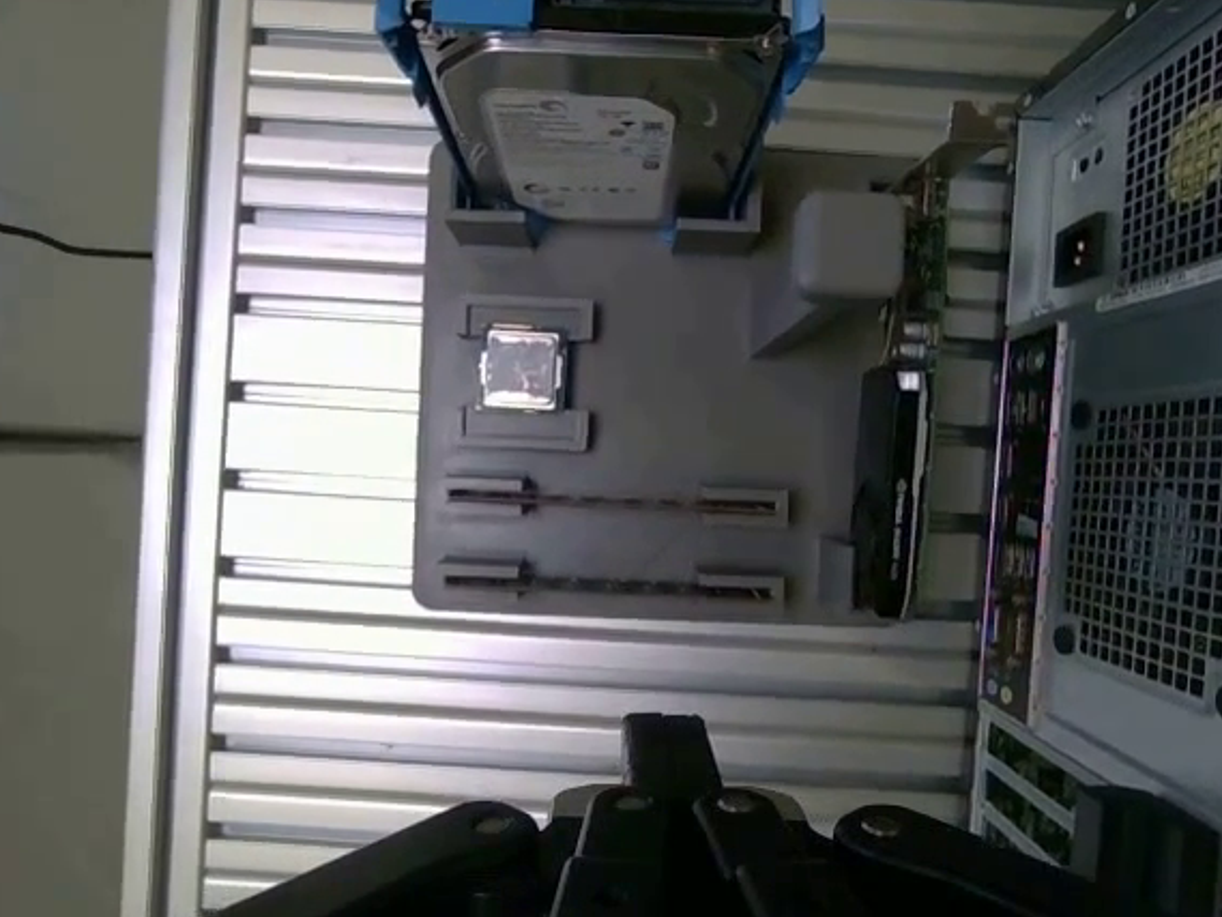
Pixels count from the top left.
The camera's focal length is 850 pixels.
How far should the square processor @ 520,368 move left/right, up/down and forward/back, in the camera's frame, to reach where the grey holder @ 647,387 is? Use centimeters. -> right 5.4, down 0.7, forward 1.1
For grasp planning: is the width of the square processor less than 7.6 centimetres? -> Yes
